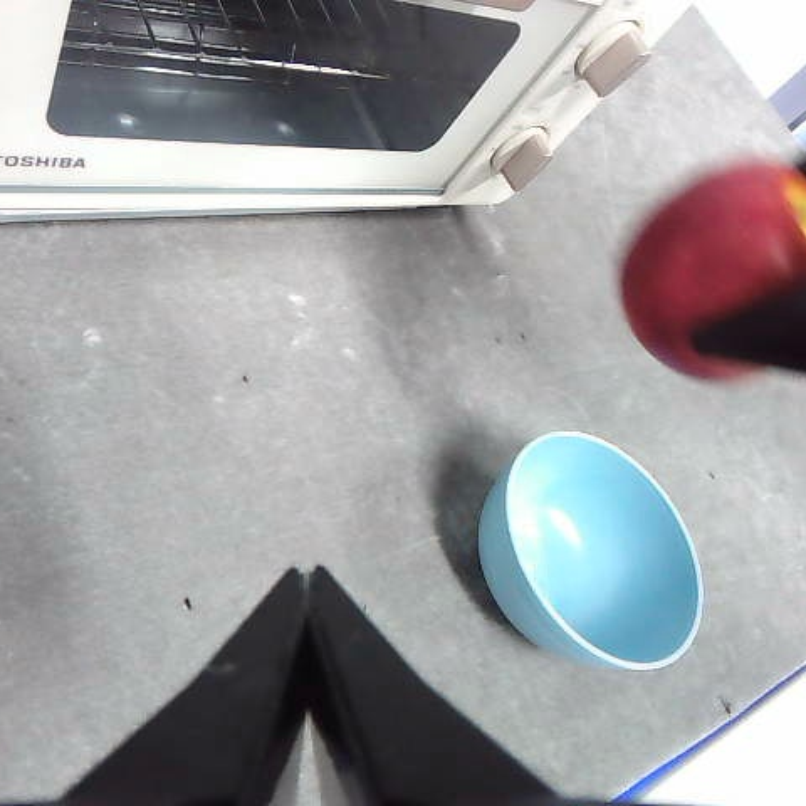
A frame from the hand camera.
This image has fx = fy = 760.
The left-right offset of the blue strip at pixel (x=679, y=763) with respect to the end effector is 19 centimetres right.
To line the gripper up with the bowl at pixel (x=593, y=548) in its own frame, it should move 16 centimetres right and 16 centimetres down.
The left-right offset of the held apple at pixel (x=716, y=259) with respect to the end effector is 12 centimetres right.
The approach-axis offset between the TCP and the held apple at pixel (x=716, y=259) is 12 centimetres.
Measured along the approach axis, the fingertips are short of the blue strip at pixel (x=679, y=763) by 21 centimetres.
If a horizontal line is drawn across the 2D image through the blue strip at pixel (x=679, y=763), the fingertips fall above it.
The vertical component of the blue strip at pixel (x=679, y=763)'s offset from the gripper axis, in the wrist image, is 25 centimetres down.
